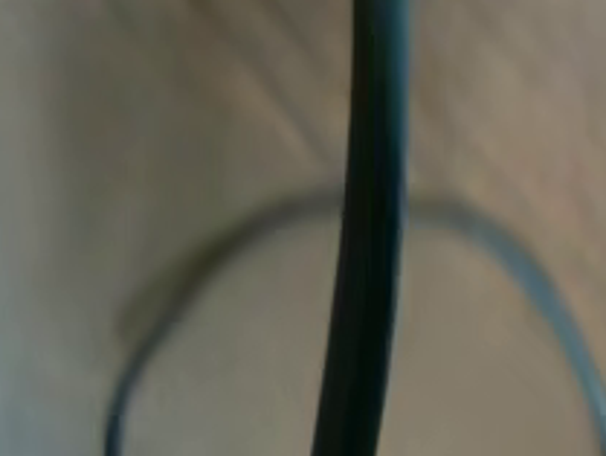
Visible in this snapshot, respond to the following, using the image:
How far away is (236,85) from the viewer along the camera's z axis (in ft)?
0.89

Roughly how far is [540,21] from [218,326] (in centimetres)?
14.5

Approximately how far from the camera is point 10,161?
248mm

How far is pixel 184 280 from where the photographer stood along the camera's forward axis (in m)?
0.27

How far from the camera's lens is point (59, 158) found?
0.25m

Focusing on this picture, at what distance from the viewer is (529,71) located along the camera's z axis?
311 millimetres

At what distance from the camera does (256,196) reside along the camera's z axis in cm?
27.5

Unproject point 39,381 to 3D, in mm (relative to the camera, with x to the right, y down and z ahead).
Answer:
(-72, 42, 252)

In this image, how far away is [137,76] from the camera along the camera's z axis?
26.1 cm

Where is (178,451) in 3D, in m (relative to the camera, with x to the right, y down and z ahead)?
(-0.036, 0.064, 0.267)

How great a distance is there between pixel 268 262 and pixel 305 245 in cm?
1.3

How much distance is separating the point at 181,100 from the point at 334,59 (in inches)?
1.93

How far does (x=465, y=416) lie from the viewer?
304 millimetres

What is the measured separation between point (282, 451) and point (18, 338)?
0.278ft

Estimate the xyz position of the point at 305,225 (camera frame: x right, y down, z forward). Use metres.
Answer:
(0.001, -0.001, 0.281)

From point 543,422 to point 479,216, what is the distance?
0.244 ft

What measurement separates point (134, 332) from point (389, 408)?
0.279 ft

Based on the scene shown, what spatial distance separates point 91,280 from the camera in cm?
25.7
